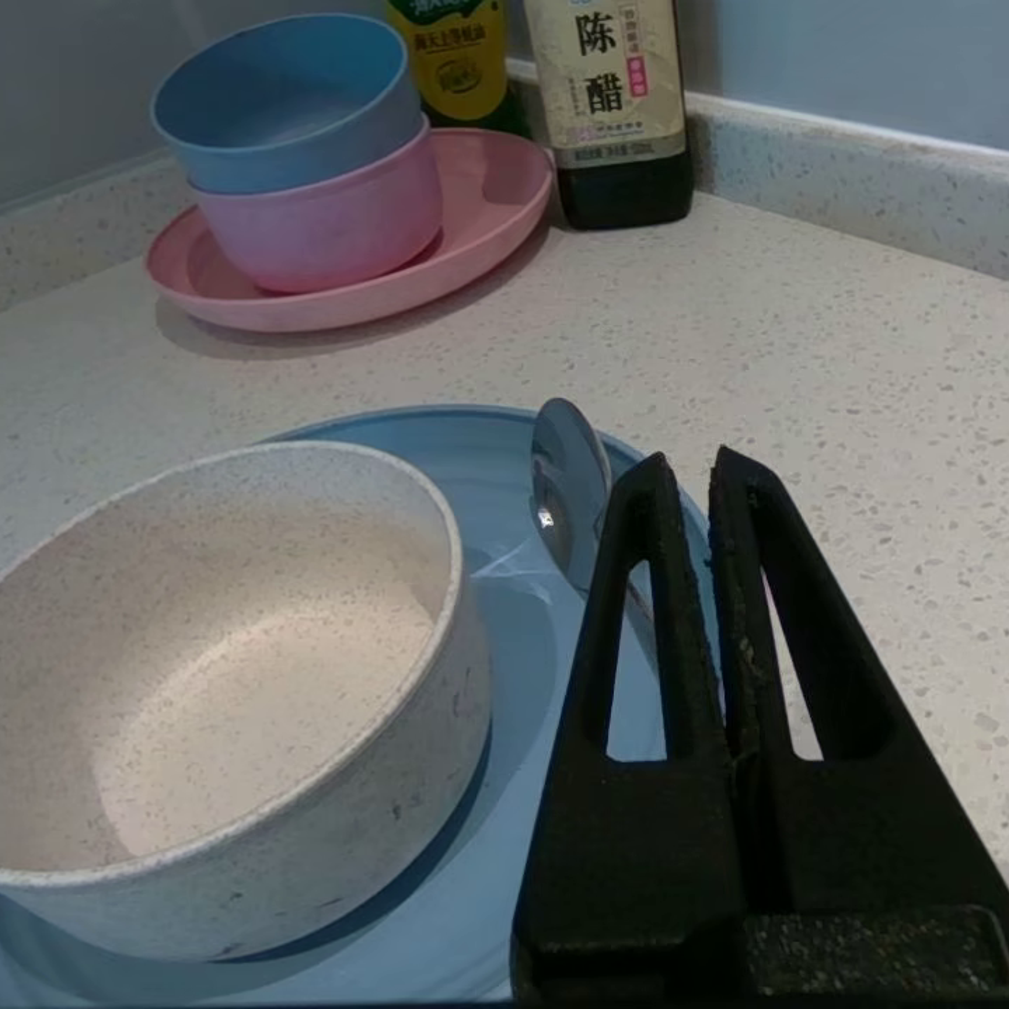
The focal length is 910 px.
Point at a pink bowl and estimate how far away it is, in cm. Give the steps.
Location: (325, 217)
Edge pixels: (224, 251), (440, 187)
Span in pixels = sqrt((440 - 224)**2 + (251 - 187)**2) = 225 px
True span ~ 10.0 cm
Depth = focal length * true span / span in pixels = 910 * 10.0 / 225 = 40.4 cm
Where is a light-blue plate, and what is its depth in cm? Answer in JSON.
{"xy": [520, 660], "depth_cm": 23.4}
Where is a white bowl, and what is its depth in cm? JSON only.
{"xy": [201, 687], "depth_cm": 23.2}
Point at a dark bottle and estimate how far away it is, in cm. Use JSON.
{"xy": [614, 112], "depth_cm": 40.3}
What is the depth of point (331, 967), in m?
0.18
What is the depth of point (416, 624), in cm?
23.5
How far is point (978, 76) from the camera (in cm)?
33.8
